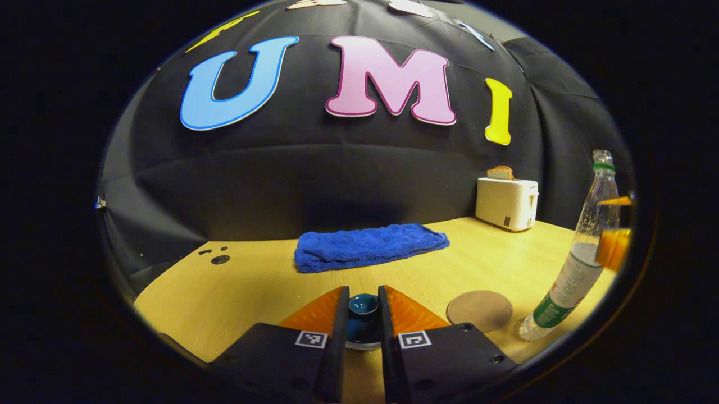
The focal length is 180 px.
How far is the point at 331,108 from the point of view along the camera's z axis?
13.15 inches

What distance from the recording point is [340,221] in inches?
18.39

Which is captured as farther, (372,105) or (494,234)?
(494,234)

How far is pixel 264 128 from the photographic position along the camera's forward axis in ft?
1.037

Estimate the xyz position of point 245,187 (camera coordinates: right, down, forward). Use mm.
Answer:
(-281, -49, 366)

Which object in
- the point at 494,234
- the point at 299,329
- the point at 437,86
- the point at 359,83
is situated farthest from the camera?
the point at 494,234

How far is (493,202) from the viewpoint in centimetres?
46.9

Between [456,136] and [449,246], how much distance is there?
341mm

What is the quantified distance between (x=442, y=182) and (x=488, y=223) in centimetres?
24.6

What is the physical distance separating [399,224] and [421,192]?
0.120 metres

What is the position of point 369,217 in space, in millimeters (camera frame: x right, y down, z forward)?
(15, 36, 480)

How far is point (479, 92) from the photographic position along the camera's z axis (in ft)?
1.242

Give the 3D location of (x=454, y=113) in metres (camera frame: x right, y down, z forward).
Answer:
(0.254, -0.295, 0.398)

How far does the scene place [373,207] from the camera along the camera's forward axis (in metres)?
0.469

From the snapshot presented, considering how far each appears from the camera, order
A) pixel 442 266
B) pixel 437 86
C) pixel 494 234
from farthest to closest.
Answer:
pixel 494 234 > pixel 437 86 > pixel 442 266

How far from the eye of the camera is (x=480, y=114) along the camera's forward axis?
0.411 metres

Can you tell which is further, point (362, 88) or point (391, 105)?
point (391, 105)

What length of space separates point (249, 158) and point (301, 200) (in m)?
0.170

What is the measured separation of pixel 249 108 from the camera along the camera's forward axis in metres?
0.273

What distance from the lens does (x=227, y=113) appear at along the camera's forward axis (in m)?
0.258

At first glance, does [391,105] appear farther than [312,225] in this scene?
No

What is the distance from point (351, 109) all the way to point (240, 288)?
0.457 meters

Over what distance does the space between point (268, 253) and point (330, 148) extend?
1.039 ft
